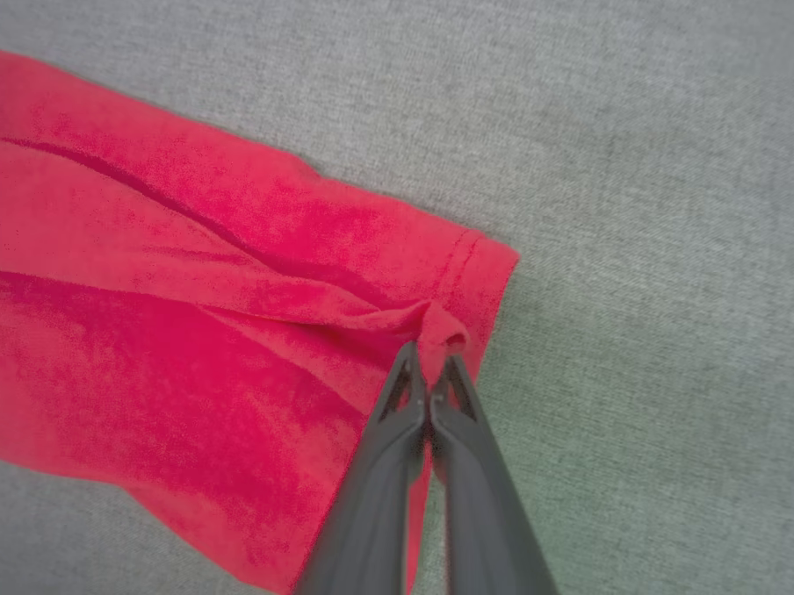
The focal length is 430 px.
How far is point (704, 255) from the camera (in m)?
0.138
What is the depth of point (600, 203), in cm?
14.2
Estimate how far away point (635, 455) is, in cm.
13.5
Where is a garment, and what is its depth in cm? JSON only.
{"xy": [147, 297], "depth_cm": 14.6}
